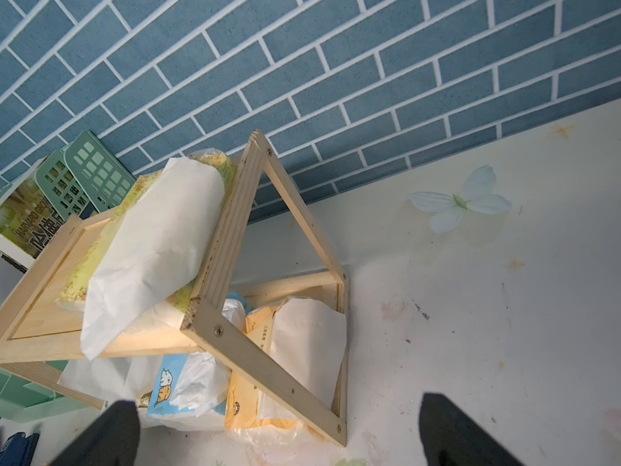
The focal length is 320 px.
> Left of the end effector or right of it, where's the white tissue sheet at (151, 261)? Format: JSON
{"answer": "left"}
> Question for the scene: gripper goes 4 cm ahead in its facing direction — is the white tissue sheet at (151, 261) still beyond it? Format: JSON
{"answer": true}
